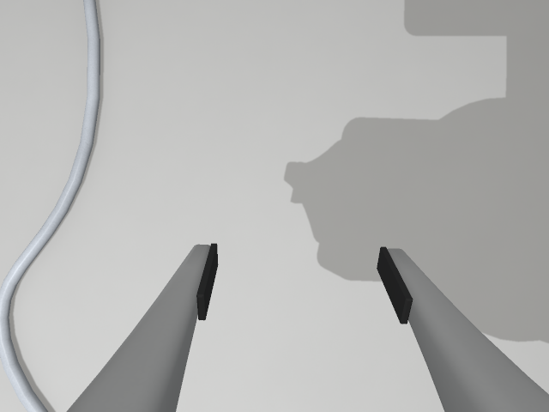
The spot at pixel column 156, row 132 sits 22cm from the camera.
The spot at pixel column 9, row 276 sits 20cm from the camera.
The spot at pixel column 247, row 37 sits 23cm from the camera.
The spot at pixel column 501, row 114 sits 22cm from the camera.
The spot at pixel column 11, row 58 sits 23cm from the camera.
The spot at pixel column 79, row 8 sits 23cm from the camera.
